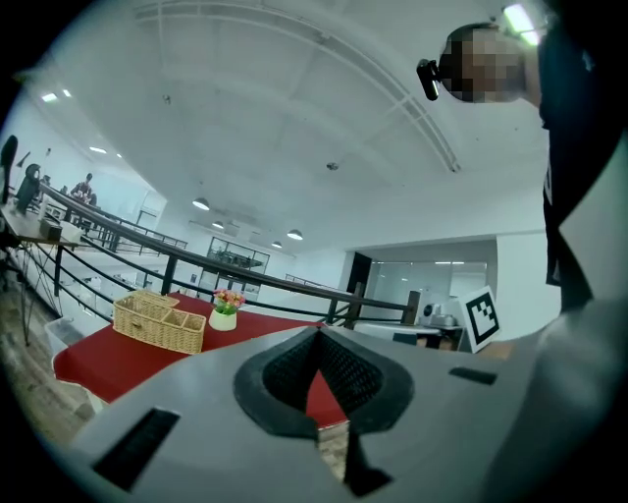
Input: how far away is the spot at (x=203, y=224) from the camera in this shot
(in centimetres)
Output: 617.5 centimetres
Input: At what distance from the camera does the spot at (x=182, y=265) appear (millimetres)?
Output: 6253 millimetres
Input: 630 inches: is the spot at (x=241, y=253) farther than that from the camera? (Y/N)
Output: N
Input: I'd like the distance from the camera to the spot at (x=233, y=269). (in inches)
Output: 40.6 inches
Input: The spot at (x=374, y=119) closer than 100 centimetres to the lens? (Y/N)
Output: N
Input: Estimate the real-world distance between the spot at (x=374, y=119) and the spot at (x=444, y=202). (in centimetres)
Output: 189.9 centimetres
